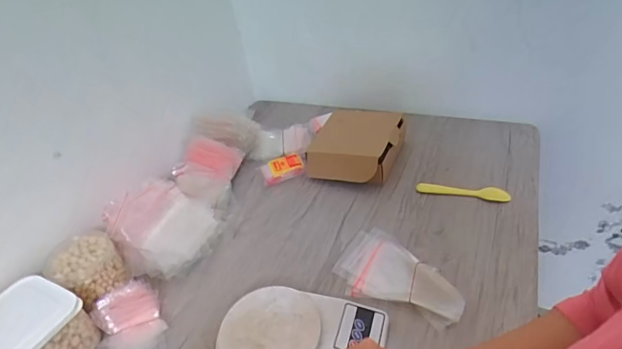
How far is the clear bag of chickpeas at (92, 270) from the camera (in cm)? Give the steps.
Edge pixels: (50, 280), (107, 235)
True size ≈ 11.1 cm
Apparent size = √((107 − 50)² + (280 − 235)²) = 73 px
Focal length ≈ 420 px
Depth = focal length × true size ÷ apparent size = 420 × 11.1 ÷ 73 = 63.9 cm
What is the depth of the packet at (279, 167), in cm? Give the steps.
Edge pixels: (262, 175), (303, 161)
True size ≈ 8.6 cm
Apparent size = √((303 − 262)² + (175 − 161)²) = 43 px
Depth = focal length × true size ÷ apparent size = 420 × 8.6 ÷ 43 = 84.0 cm
